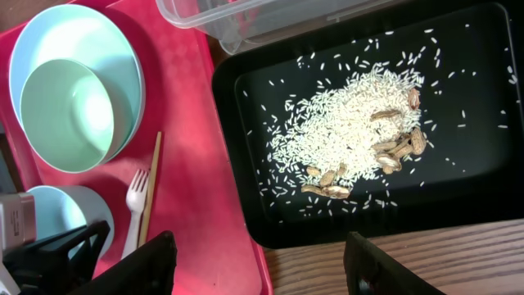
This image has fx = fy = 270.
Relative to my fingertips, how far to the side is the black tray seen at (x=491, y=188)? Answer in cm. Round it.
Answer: 21 centimetres right
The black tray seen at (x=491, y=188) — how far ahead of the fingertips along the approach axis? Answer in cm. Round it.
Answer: ~13 centimetres
